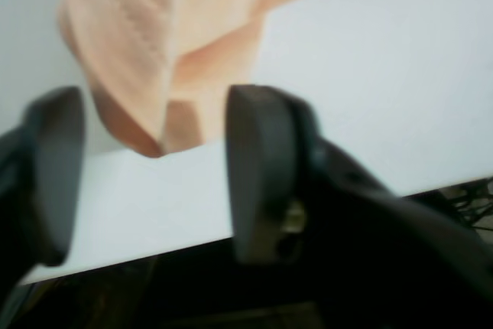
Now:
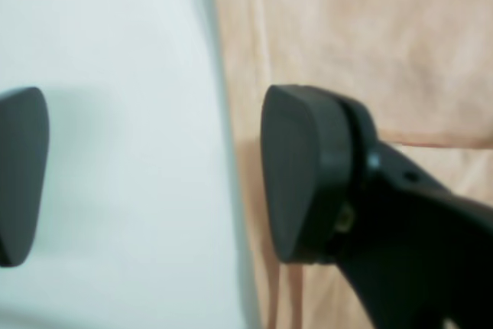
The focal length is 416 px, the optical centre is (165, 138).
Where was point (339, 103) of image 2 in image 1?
on the gripper
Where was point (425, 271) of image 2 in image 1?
on the gripper
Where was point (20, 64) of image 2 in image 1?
out of view
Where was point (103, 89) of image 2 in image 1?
out of view
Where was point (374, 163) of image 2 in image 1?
on the gripper
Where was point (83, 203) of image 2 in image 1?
out of view
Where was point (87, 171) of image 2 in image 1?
out of view
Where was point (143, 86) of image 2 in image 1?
out of view
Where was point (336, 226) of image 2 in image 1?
on the gripper
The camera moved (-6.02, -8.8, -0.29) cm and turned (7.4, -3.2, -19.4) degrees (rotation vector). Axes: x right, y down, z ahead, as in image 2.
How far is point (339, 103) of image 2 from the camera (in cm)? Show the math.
In image 1: it moves with the camera, so can't triangulate
Depth by eye ~ 8.3 cm
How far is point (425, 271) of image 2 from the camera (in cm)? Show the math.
In image 1: it moves with the camera, so can't triangulate
Depth by eye ~ 6.8 cm
